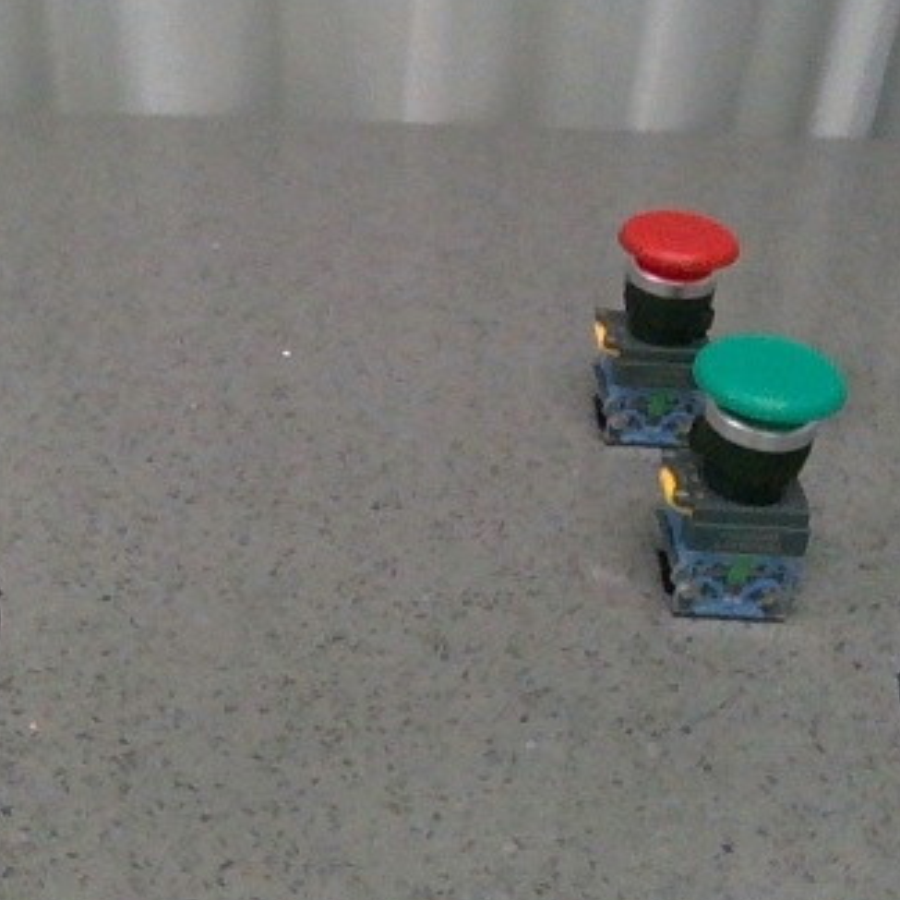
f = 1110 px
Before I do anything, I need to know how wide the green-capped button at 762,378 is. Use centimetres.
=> 3.4 centimetres.
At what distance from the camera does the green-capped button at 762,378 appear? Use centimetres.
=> 27.1 centimetres.
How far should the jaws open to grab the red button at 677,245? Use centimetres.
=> 3.5 centimetres.
